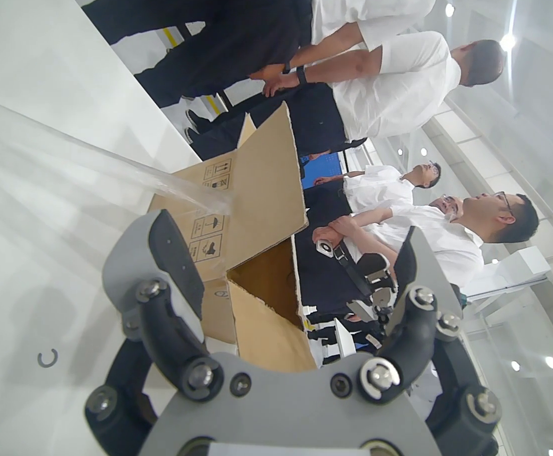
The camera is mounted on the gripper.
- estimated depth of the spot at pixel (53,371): 233 millimeters
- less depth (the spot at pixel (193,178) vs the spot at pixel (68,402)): the spot at pixel (68,402)
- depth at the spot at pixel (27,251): 240 millimeters
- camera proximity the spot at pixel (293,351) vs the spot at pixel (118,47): the spot at pixel (293,351)
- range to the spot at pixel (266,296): 567 millimeters
